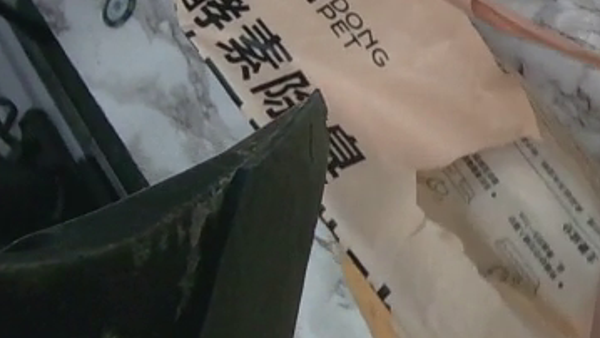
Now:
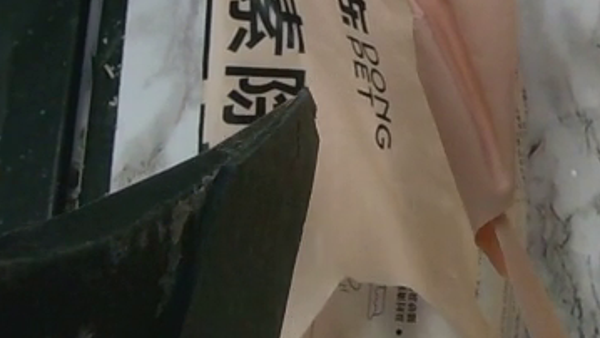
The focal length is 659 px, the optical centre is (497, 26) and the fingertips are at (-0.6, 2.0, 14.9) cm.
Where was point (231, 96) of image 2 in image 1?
[265, 103]
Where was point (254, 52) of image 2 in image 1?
[262, 74]
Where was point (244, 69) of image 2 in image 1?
[263, 85]
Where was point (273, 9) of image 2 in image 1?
[254, 46]
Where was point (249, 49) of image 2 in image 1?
[257, 74]
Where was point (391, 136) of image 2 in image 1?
[384, 50]
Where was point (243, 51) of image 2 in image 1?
[254, 76]
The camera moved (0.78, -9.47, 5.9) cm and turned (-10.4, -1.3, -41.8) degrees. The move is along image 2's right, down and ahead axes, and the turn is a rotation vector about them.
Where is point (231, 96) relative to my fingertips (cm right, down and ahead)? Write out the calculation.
Match in image 1: (265, 103)
Lens distortion: small
Corrected for the turn = (265, 103) rotated by (10.4, 1.3, 41.8) degrees = (326, -178)
Disparity in y = -178 - 96 = -274 px
Pixels from centre = -178 - 26 = -204 px
Depth = (focal length × move down - pixels from centre × move ahead) / disparity = (659 × (-9.47) - (-204) × 5.9) / (-274) = (-6240.73 - (-1203.6)) / (-274) = -5037.13 / (-274) = 18.4 cm
Right of the camera = (x - centre x) × depth / focal length = (231 - 497) × 18.4 / 659 = -7.4 cm
Down from the camera = (y - centre y) × depth / focal length = (96 - 26) × 18.4 / 659 = 2.0 cm
Offset = (right, down, depth) - fingertips = (-7.4, 2.0, 18.4) - (-0.6, 2.0, 14.9) = (-6.8, 0.0, 3.5) cm
Would the fingertips close on that exact spot? no
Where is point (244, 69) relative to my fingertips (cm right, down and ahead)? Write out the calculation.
Match in image 1: (263, 85)
Lens distortion: small
Corrected for the turn = (263, 85) rotated by (10.4, 1.3, 41.8) degrees = (336, -193)
Disparity in y = -193 - 69 = -262 px
Pixels from centre = -193 - 26 = -219 px
Depth = (focal length × move down - pixels from centre × move ahead) / disparity = (659 × (-9.47) - (-219) × 5.9) / (-262) = (-6240.73 - (-1292.1)) / (-262) = -4948.63 / (-262) = 18.9 cm
Right of the camera = (x - centre x) × depth / focal length = (244 - 497) × 18.9 / 659 = -7.3 cm
Down from the camera = (y - centre y) × depth / focal length = (69 - 26) × 18.9 / 659 = 1.2 cm
Offset = (right, down, depth) - fingertips = (-7.3, 1.2, 18.9) - (-0.6, 2.0, 14.9) = (-6.7, -0.8, 4.0) cm
Would the fingertips close on that exact spot? no
